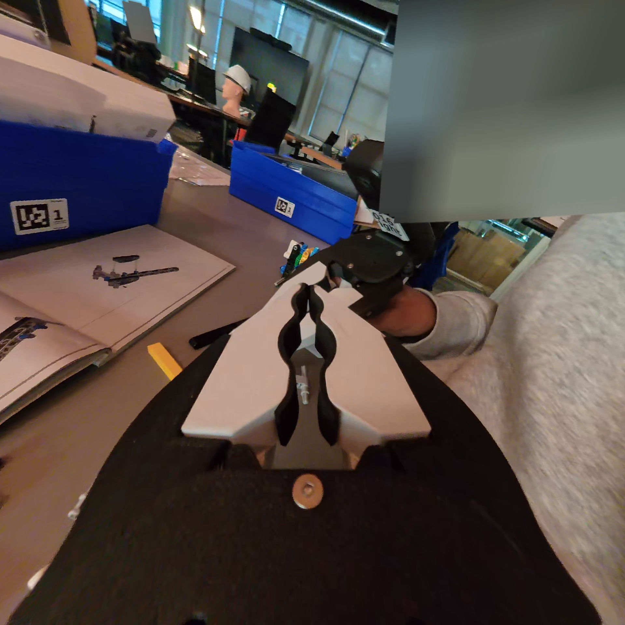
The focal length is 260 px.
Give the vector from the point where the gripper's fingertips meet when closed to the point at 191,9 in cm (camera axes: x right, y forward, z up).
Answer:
(-212.0, 445.8, 530.5)

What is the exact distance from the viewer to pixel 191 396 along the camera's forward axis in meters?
0.073

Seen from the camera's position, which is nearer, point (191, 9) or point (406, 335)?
point (406, 335)

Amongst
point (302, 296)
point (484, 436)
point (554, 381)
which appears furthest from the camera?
point (554, 381)

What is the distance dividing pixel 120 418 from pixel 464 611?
18.2 cm

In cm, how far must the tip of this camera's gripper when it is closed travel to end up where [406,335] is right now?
17.1

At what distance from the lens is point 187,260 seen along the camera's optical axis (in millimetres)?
307

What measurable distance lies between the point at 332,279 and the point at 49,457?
0.732 ft

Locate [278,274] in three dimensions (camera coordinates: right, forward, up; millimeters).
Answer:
(-49, 376, 55)

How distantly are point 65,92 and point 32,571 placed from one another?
284 mm

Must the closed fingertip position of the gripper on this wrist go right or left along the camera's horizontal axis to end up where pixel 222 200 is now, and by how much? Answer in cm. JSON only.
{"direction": "left", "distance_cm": 18.2}

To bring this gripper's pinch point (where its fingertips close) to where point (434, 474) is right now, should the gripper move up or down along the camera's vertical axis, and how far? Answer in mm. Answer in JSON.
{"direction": "down", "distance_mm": 49}

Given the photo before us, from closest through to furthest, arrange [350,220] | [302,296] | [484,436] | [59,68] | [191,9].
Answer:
[484,436] → [302,296] → [59,68] → [350,220] → [191,9]

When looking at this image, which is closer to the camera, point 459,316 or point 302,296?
point 302,296

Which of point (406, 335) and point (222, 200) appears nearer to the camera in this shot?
point (406, 335)

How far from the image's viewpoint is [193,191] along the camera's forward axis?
0.505 meters

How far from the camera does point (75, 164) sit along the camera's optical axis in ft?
0.738

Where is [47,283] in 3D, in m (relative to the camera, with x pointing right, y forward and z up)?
(-0.210, 0.207, 0.023)

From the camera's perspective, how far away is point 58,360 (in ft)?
0.490

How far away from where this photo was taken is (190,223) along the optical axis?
393mm

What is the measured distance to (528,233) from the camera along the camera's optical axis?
3984 mm

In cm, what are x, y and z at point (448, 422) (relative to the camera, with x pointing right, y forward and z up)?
(3.5, 6.7, -2.8)

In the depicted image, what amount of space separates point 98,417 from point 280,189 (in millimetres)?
500

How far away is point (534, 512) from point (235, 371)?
18.0 cm

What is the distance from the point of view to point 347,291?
0.713 ft

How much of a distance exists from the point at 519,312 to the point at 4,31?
1.835 ft

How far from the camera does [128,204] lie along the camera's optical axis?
0.972ft
